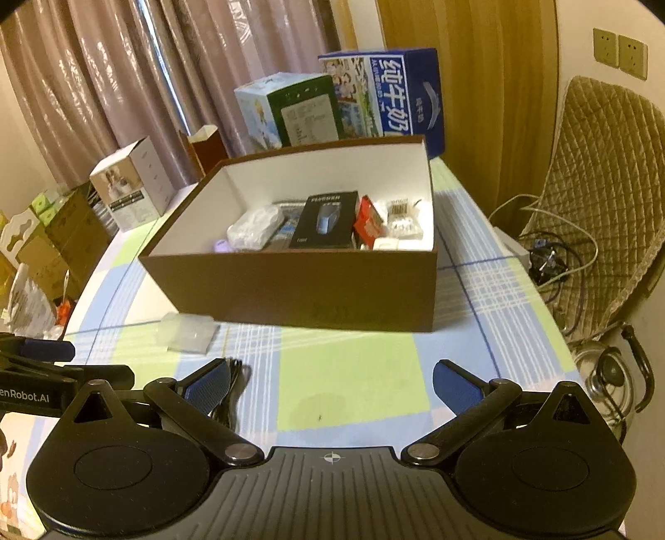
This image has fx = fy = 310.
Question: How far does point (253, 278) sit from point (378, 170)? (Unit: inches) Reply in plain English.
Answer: approx 10.2 in

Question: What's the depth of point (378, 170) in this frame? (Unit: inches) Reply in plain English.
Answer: Somewhere near 17.3 in.

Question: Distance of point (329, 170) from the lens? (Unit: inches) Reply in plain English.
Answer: It's 18.0 in away.

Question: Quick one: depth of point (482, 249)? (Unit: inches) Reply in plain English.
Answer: That's 15.0 in.

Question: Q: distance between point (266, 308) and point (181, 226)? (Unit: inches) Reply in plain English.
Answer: My estimate is 7.4 in.

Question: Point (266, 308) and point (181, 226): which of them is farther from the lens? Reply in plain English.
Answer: It's point (181, 226).

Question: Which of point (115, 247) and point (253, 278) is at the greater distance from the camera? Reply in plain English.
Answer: The more distant is point (115, 247).

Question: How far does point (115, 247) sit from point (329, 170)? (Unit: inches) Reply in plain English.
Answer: That's roughly 21.7 in.

